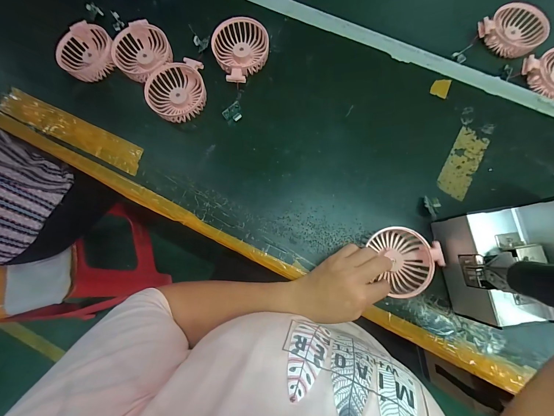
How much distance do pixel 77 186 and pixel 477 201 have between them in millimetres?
758

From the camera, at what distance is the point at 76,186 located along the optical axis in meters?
0.558

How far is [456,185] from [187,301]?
1.350ft

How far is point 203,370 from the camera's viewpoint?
0.702ft

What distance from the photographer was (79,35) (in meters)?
0.421

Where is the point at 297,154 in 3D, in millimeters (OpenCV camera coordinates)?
(32, -83, 394)

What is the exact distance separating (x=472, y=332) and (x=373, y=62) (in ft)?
1.396

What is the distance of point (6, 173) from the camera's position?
1.420 feet

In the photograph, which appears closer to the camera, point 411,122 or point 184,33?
point 411,122

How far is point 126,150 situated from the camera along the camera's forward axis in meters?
0.402

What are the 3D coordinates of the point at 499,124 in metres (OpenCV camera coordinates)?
(0.340, -0.127, 0.386)

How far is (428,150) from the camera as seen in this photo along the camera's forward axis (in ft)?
1.274

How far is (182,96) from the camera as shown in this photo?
406mm

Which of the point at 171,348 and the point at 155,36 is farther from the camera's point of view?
the point at 155,36

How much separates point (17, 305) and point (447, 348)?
2.966ft

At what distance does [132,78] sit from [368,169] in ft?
1.306

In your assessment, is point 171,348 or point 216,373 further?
point 171,348

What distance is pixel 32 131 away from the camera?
16.36 inches

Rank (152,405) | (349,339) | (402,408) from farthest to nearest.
(349,339) > (402,408) > (152,405)

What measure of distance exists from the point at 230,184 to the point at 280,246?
12.1 centimetres

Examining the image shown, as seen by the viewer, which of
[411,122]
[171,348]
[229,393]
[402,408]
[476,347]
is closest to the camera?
[229,393]

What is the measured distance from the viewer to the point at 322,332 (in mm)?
287

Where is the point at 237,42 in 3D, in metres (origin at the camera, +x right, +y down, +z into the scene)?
(-0.064, -0.272, 0.415)
